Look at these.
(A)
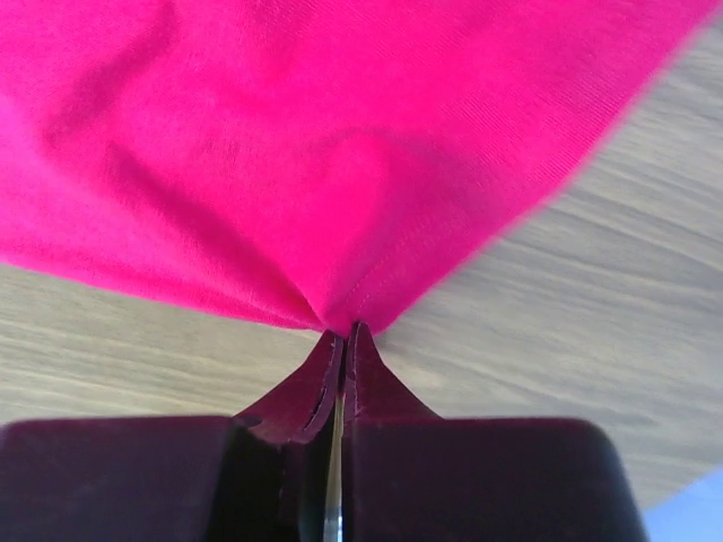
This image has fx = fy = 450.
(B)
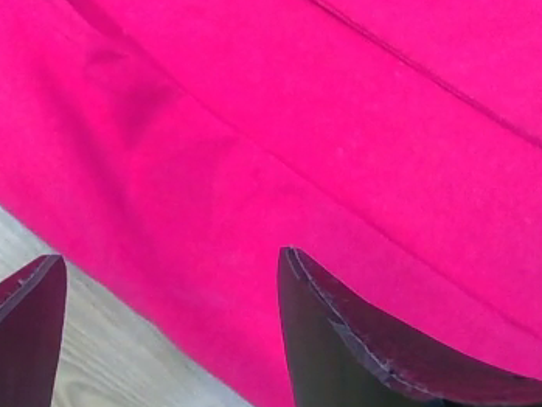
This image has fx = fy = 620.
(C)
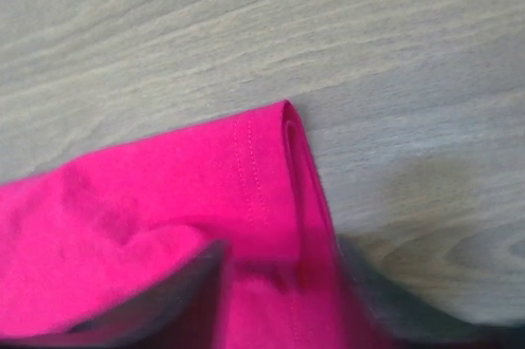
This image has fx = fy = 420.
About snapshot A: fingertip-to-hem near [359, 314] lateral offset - 4 millimetres to the right
